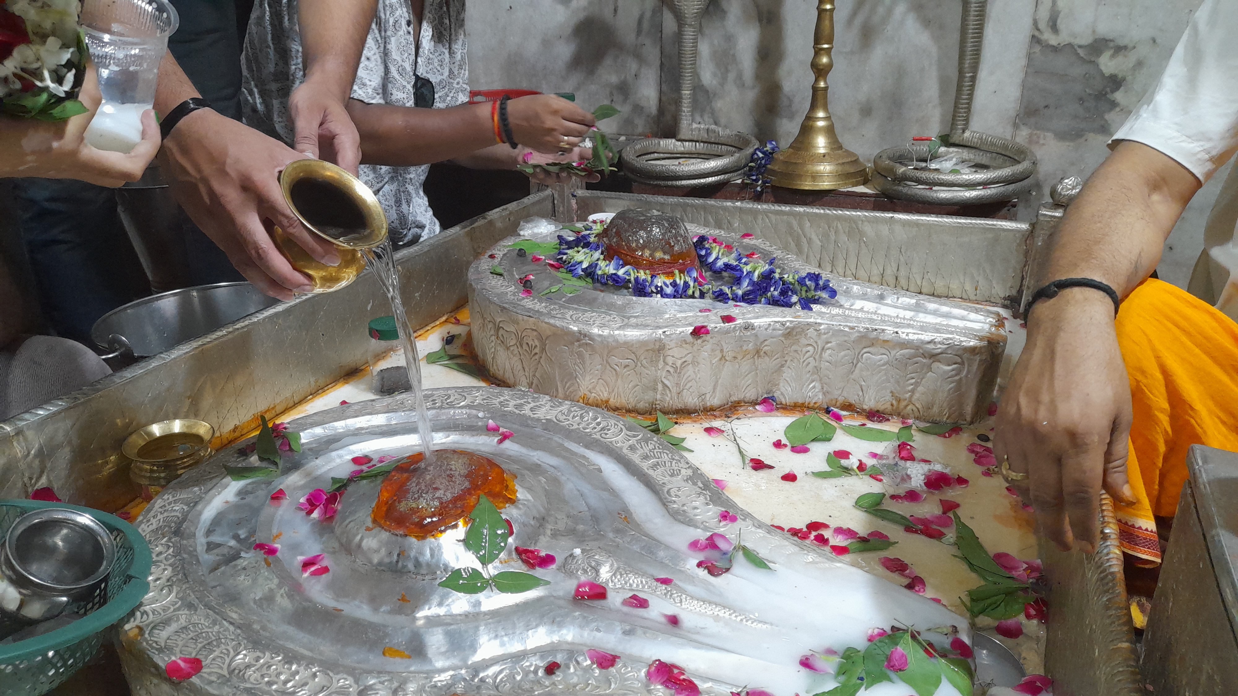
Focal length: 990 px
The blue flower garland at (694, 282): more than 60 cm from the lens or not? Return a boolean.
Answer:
true
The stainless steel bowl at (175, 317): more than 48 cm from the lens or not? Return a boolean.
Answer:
true
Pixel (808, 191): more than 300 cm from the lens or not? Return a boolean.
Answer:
false
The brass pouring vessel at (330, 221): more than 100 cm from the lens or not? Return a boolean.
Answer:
false
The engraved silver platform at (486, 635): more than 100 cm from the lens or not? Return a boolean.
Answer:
false
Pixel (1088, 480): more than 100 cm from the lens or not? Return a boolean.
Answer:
false
